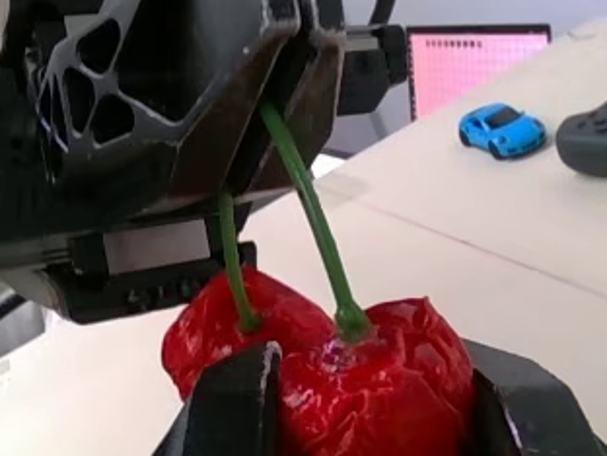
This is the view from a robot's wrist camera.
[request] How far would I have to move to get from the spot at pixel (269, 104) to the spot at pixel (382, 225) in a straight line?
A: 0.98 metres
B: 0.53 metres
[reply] B
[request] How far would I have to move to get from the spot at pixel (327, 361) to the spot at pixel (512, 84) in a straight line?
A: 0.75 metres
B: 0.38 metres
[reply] A
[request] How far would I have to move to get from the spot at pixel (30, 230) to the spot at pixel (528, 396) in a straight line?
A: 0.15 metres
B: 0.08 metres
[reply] B
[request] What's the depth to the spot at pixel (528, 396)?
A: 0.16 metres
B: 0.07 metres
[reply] B
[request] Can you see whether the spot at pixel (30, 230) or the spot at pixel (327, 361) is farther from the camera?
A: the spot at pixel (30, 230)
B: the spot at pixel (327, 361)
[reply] A
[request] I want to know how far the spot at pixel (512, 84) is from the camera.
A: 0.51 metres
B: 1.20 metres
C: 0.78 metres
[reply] C
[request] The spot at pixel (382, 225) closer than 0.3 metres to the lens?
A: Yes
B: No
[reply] B
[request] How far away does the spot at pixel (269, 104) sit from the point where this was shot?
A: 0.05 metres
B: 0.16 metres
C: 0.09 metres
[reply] C
